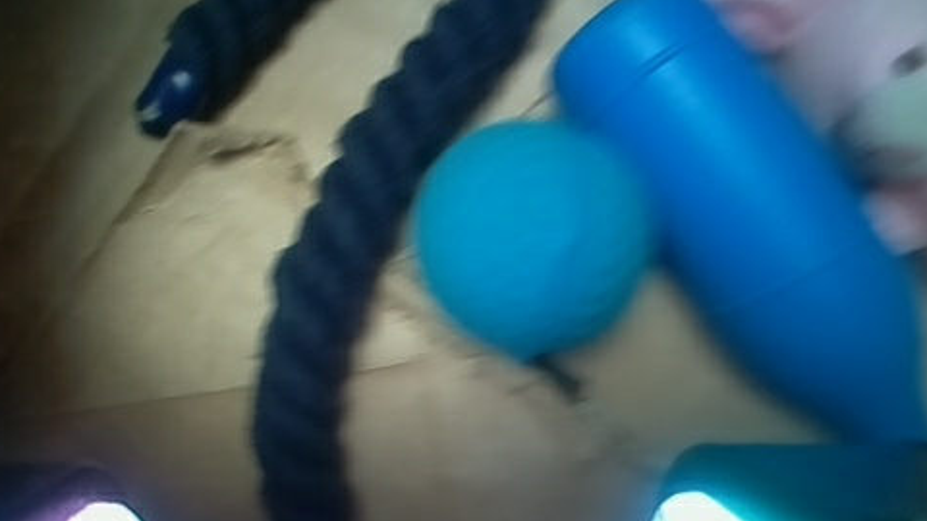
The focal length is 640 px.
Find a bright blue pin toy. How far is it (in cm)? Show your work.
Position in the image: (773, 257)
Endpoints: (679, 281), (842, 171)
Size in the image = sqrt((842 - 679)^2 + (281 - 171)^2) = 197 px
Real size ≈ 3.3 cm
Distance from the camera = focal length * real size / size in the image = 640 * 3.3 / 197 = 10.7 cm
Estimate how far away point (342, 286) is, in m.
0.13
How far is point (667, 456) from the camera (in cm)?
12.4
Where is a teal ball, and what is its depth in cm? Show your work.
Position in the image: (532, 240)
Endpoints: (428, 175), (632, 294)
Size in the image = sqrt((632 - 428)^2 + (294 - 175)^2) = 236 px
Real size ≈ 3.9 cm
Distance from the camera = focal length * real size / size in the image = 640 * 3.9 / 236 = 10.6 cm
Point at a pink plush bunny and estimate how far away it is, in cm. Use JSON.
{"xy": [908, 103], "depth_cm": 9.9}
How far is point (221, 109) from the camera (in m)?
0.14
